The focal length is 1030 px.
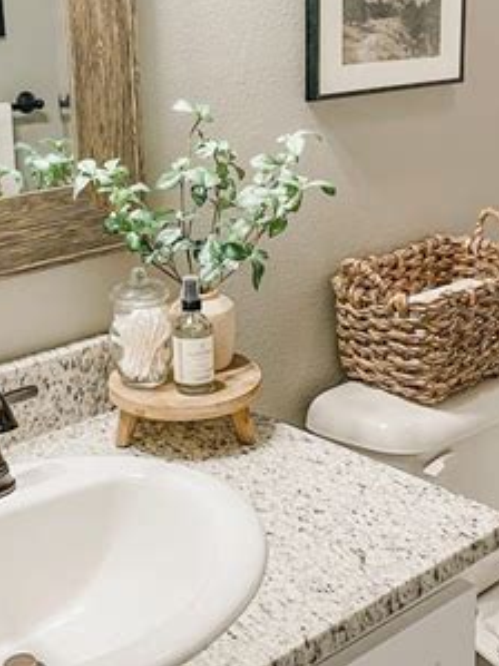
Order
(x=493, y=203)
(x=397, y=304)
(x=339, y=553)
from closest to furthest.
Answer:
(x=339, y=553)
(x=397, y=304)
(x=493, y=203)

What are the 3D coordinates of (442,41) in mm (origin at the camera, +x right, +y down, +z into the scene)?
(321, -486, 1703)

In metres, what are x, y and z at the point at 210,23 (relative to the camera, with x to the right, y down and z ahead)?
(-0.05, -0.43, 1.39)

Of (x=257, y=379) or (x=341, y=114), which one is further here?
(x=341, y=114)

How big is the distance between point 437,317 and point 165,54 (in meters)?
0.54

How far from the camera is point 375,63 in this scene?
1.61 metres

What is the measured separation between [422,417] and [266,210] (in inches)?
16.3

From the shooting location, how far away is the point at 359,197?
1659 millimetres

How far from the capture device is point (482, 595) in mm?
1713

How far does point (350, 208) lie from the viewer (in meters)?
1.65

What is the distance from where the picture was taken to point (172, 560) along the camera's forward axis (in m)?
1.14

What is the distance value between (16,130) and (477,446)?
32.8 inches

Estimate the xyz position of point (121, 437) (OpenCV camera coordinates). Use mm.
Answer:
(-158, 127, 1277)

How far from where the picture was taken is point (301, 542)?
1.09 metres

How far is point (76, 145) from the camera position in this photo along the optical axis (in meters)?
1.30

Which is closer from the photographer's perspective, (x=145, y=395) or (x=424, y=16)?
(x=145, y=395)

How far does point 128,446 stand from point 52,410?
12cm

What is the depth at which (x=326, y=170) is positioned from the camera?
160 cm

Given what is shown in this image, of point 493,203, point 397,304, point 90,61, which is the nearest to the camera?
point 90,61

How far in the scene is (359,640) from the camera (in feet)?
3.42

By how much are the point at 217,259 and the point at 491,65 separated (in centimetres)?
83

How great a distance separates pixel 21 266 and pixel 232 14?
0.47m

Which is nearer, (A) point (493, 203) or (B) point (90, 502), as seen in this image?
(B) point (90, 502)
